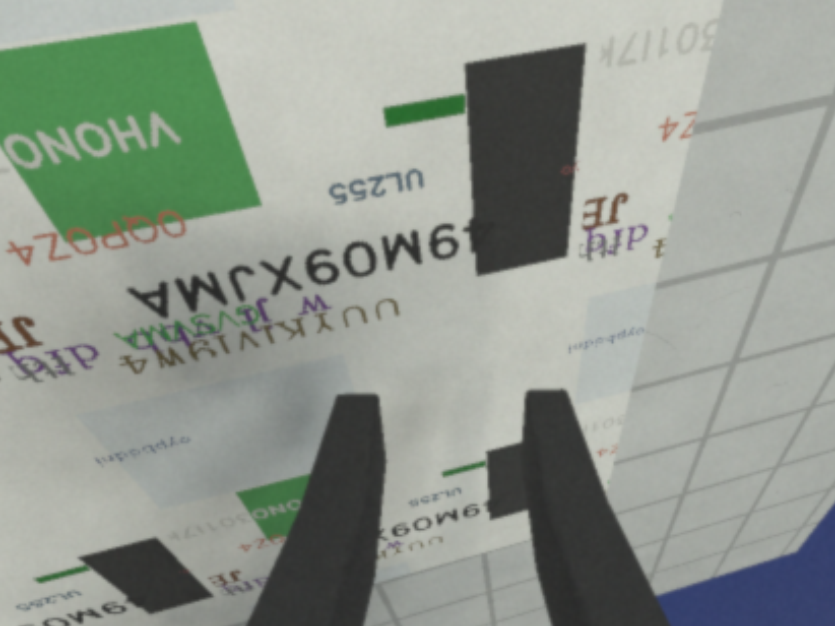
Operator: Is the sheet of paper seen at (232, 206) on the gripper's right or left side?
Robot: Left.
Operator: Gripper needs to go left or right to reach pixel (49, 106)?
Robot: Left.
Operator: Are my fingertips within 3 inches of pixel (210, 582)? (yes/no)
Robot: No.
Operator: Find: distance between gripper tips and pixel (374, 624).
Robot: 8.0 inches.
